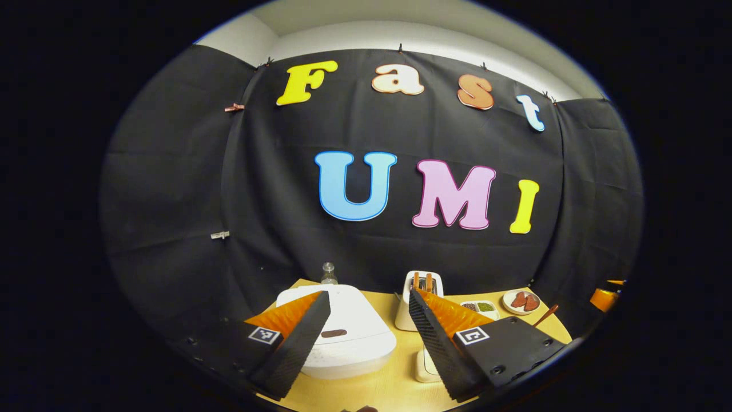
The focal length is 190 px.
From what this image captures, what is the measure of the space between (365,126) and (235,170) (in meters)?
0.66

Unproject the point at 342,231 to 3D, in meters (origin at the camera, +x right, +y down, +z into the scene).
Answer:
(-0.102, 0.100, 0.761)

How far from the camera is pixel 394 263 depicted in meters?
0.74

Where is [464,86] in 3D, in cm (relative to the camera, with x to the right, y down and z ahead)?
(45.3, -64.9, 56.2)

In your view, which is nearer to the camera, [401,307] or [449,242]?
[401,307]

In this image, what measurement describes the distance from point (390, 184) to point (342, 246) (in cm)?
35.5

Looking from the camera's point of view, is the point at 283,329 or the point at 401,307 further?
the point at 401,307

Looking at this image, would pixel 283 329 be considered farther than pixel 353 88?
No

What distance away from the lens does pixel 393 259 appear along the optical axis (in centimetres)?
74.4

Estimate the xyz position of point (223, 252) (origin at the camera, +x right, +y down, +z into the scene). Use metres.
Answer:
(-0.718, 0.240, 0.692)

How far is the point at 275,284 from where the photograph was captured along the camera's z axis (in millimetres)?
807

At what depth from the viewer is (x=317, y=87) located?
0.67 m

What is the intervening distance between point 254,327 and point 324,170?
737mm

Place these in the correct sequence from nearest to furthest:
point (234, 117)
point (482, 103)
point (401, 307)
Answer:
point (401, 307)
point (482, 103)
point (234, 117)

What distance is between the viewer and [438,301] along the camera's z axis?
0.12m

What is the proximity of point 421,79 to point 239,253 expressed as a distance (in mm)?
1320

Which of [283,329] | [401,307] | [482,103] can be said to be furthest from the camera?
[482,103]

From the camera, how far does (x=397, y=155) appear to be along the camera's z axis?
2.305ft

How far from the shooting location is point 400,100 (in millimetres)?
650

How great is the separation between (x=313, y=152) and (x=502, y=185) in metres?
0.85

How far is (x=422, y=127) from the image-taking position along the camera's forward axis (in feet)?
2.17

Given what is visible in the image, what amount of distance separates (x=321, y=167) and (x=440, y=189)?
1.644 feet

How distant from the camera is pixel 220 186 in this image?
67.9 centimetres
